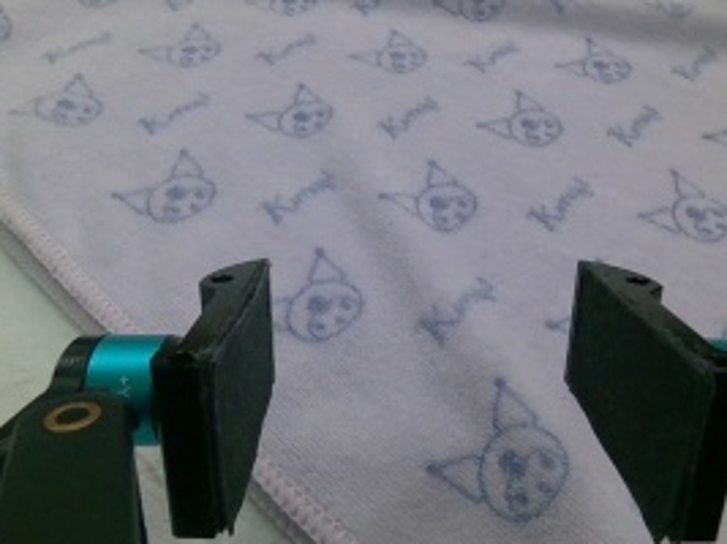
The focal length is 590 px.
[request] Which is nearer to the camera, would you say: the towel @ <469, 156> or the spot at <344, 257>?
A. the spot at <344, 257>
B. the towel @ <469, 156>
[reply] A
